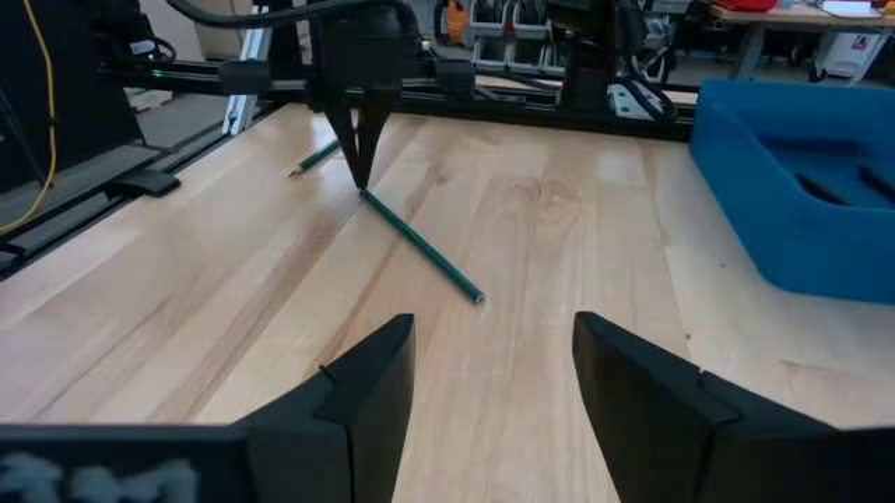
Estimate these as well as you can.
axial distance tip to the dark green pencil at [414, 238]: 8 in
the dark green pencil at [414, 238] left or right of hand: Left
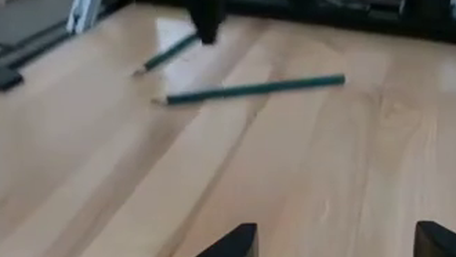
axial distance tip to the dark green pencil at [325, 80]: 12 in
